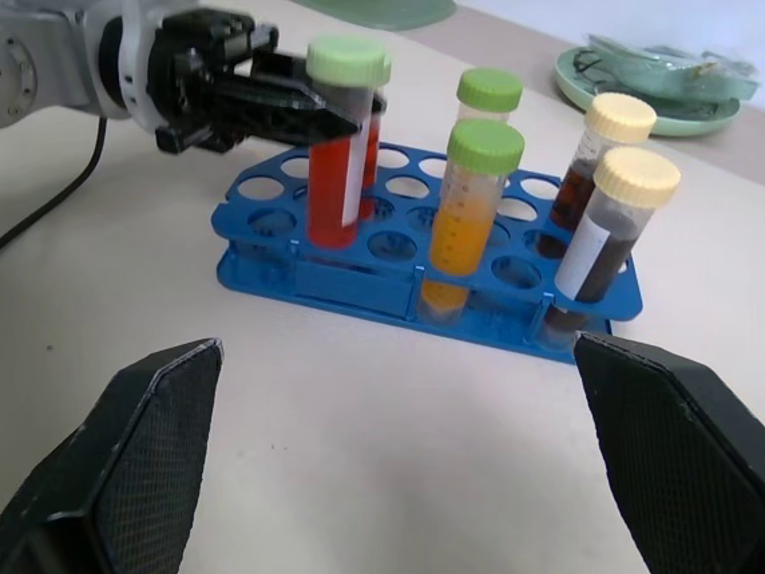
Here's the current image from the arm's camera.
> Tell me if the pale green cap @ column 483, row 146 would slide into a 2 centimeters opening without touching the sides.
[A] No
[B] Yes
[A]
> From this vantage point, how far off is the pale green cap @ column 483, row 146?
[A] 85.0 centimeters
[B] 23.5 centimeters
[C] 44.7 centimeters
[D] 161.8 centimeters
[B]
